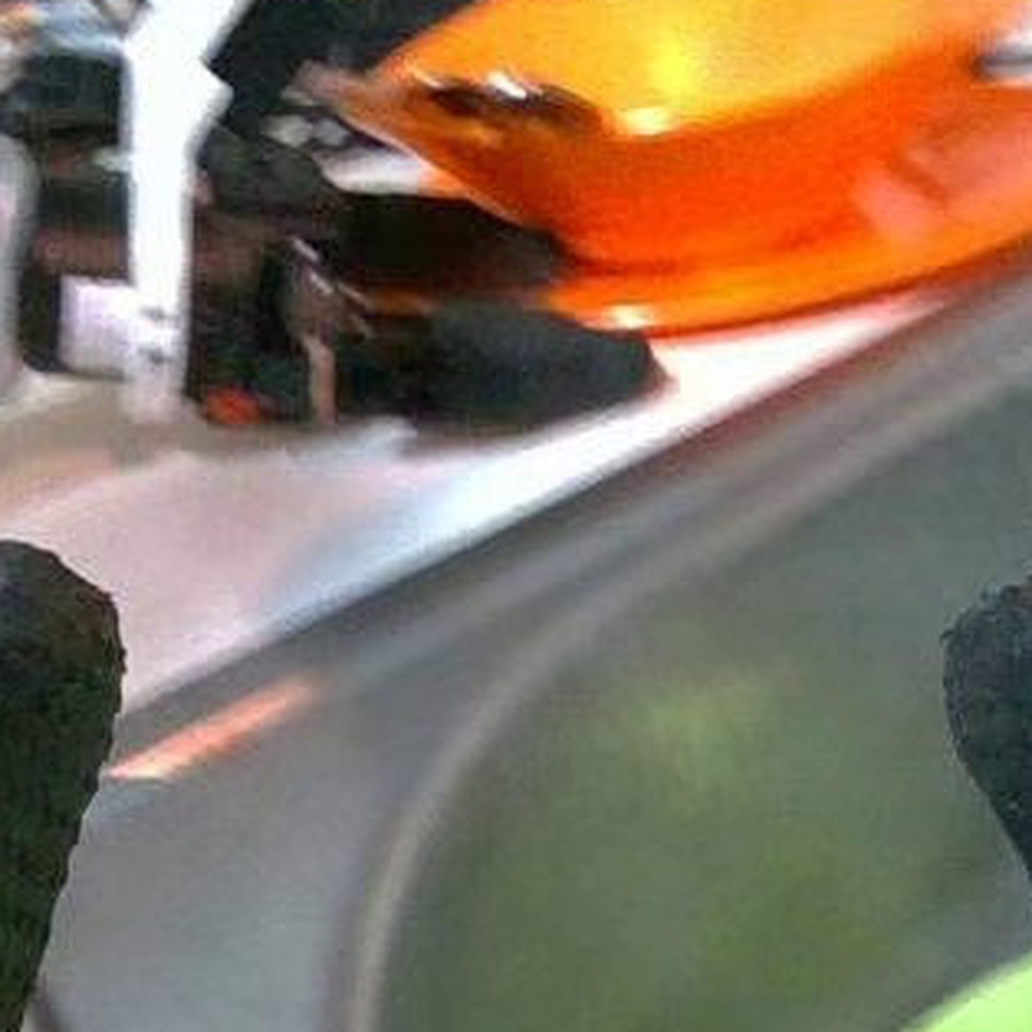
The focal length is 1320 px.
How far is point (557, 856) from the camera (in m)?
0.228
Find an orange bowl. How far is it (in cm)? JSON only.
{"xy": [737, 116], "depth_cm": 29.2}
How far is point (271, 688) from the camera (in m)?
0.226
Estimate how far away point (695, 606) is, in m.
0.249
